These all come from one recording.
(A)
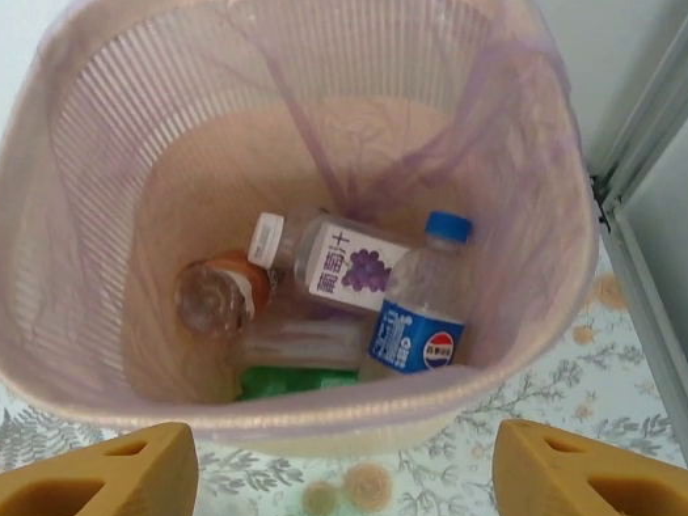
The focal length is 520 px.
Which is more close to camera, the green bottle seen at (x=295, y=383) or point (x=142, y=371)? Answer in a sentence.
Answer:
Between the green bottle seen at (x=295, y=383) and point (x=142, y=371), the one that comes first in depth is point (x=142, y=371).
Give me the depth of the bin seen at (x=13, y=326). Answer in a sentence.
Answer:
The bin seen at (x=13, y=326) is at a depth of 197 mm.
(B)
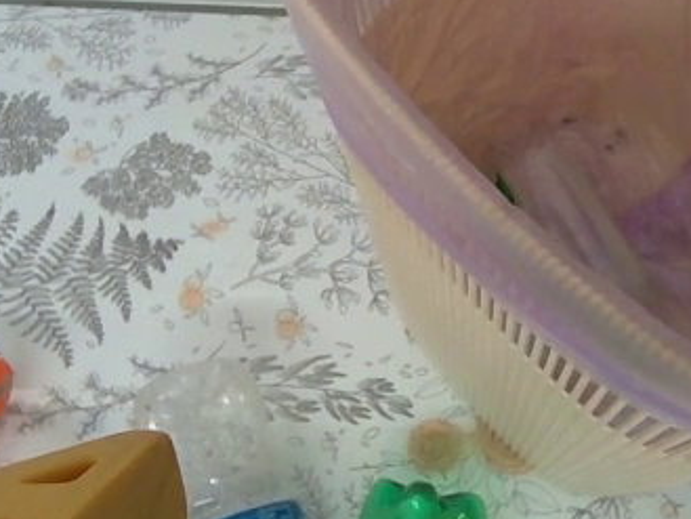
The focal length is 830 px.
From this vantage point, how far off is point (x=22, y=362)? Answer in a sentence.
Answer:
The picture puts point (x=22, y=362) at a depth of 489 mm.
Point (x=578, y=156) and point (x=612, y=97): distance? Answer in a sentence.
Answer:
Between point (x=578, y=156) and point (x=612, y=97), the distance is 42 mm.
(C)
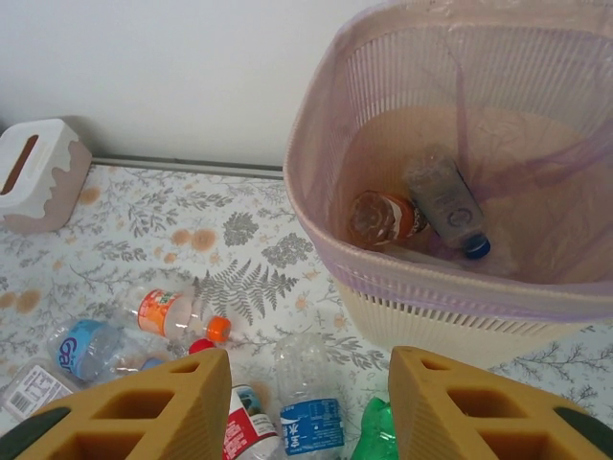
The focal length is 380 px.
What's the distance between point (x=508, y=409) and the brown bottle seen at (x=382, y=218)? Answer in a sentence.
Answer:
The actual distance between point (x=508, y=409) and the brown bottle seen at (x=382, y=218) is close to 335 mm.
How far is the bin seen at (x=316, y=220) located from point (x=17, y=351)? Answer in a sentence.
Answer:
The real-world distance between the bin seen at (x=316, y=220) and point (x=17, y=351) is approximately 568 mm.
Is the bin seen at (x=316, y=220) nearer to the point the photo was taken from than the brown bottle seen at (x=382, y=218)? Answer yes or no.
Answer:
Yes.
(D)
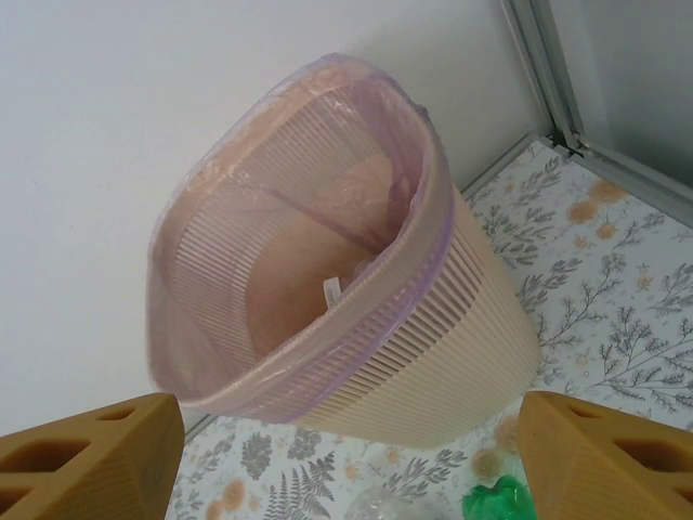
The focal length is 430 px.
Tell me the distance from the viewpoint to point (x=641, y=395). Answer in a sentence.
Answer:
The distance from the camera to point (x=641, y=395) is 370 mm.
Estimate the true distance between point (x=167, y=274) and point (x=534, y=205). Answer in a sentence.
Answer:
The 3D distance between point (x=167, y=274) and point (x=534, y=205) comes to 426 mm.
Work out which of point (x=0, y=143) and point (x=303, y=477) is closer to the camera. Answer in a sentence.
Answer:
Of point (x=0, y=143) and point (x=303, y=477), the lower depth value goes to point (x=0, y=143).
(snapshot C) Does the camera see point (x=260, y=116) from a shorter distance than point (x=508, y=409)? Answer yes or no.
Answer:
No.
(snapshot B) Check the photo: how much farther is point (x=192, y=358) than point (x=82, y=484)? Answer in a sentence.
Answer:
Measured from the camera, point (x=192, y=358) sits behind point (x=82, y=484) by 398 mm.
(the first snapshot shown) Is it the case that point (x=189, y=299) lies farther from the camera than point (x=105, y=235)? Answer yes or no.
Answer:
Yes.
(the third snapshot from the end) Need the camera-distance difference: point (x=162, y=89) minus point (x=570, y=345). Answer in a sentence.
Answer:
With point (x=570, y=345) set to zero depth, point (x=162, y=89) sits at 354 mm.
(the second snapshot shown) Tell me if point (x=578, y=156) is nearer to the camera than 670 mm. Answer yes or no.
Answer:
Yes.
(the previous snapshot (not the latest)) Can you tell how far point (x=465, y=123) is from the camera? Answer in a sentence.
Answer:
Point (x=465, y=123) has a depth from the camera of 390 mm.
